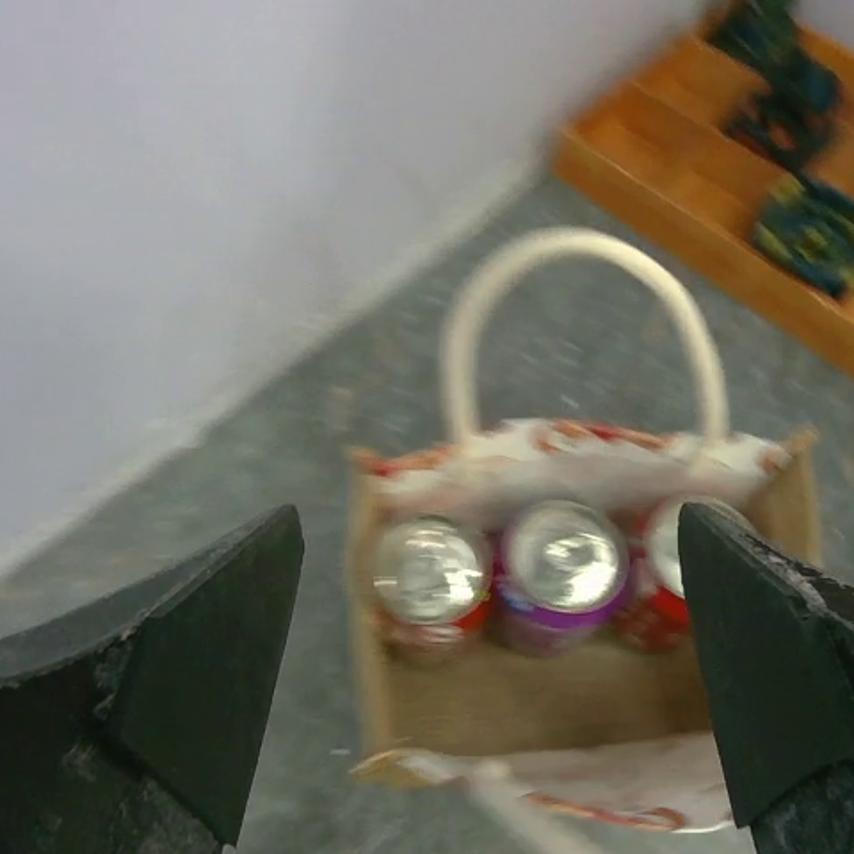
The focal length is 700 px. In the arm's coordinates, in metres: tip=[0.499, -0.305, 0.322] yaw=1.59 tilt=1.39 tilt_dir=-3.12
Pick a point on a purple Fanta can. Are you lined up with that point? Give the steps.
Purple Fanta can: pixel (563, 555)
Going straight down, the gripper lands at: (490, 701)
Offset right in the image ≈ 0.034 m
Offset up in the image ≈ 0.050 m
Image right, in the arm's axes = (cos(yaw), sin(yaw)) = (cos(1.59), sin(1.59)) = (-0.019, 1.000)
Image up, in the arm's axes = (-sin(yaw), cos(yaw)) = (-1.000, -0.019)
Move = offset right · image right + offset up · image up = 0.034 · (-0.019, 1.000) + 0.050 · (-1.000, -0.019) = (-0.051, 0.033) m
New position = tip + move = (0.499, -0.305) + (-0.051, 0.033) = (0.448, -0.272) m
Length of the move = √((-0.051)² + 0.033²) = 0.061 m
Lined up (within 0.02 m)? 0.061 ≥ 0.02, so no
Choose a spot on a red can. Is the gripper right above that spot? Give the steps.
Red can: pixel (433, 573)
Going straight down, the gripper lands at: (490, 701)
Offset right in the image ≈ -0.026 m
Offset up in the image ≈ 0.042 m
Image right, in the arm's axes = (cos(yaw), sin(yaw)) = (cos(1.59), sin(1.59)) = (-0.019, 1.000)
Image up, in the arm's axes = (-sin(yaw), cos(yaw)) = (-1.000, -0.019)
Move = offset right · image right + offset up · image up = -0.026 · (-0.019, 1.000) + 0.042 · (-1.000, -0.019) = (-0.042, -0.027) m
New position = tip + move = (0.499, -0.305) + (-0.042, -0.027) = (0.457, -0.332) m
Length of the move = √((-0.042)² + (-0.027)²) = 0.050 m
Lined up (within 0.02 m)? 0.050 ≥ 0.02, so no
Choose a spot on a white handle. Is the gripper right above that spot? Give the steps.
White handle: pixel (550, 244)
Going straight down, the gripper lands at: (490, 701)
Offset right in the image ≈ 0.022 m
Offset up in the image ≈ 0.130 m
Image right, in the arm's axes = (cos(yaw), sin(yaw)) = (cos(1.59), sin(1.59)) = (-0.019, 1.000)
Image up, in the arm's axes = (-sin(yaw), cos(yaw)) = (-1.000, -0.019)
Move = offset right · image right + offset up · image up = 0.022 · (-0.019, 1.000) + 0.130 · (-1.000, -0.019) = (-0.130, 0.020) m
New position = tip + move = (0.499, -0.305) + (-0.130, 0.020) = (0.369, -0.285) m
Length of the move = √((-0.130)² + 0.020²) = 0.132 m
Lined up (within 0.02 m)? 0.132 ≥ 0.02, so no
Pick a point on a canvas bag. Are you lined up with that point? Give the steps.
Canvas bag: pixel (598, 730)
Going straight down, the gripper lands at: (490, 701)
Offset right in the image ≈ 0.062 m
Offset up in the image ≈ -0.015 m
Image right, in the arm's axes = (cos(yaw), sin(yaw)) = (cos(1.59), sin(1.59)) = (-0.019, 1.000)
Image up, in the arm's axes = (-sin(yaw), cos(yaw)) = (-1.000, -0.019)
Move = offset right · image right + offset up · image up = 0.062 · (-0.019, 1.000) + (-0.015) · (-1.000, -0.019) = (0.014, 0.062) m
New position = tip + move = (0.499, -0.305) + (0.014, 0.062) = (0.513, -0.243) m
Length of the move = √(0.014² + 0.062²) = 0.064 m
Lined up (within 0.02 m)? 0.064 ≥ 0.02, so no
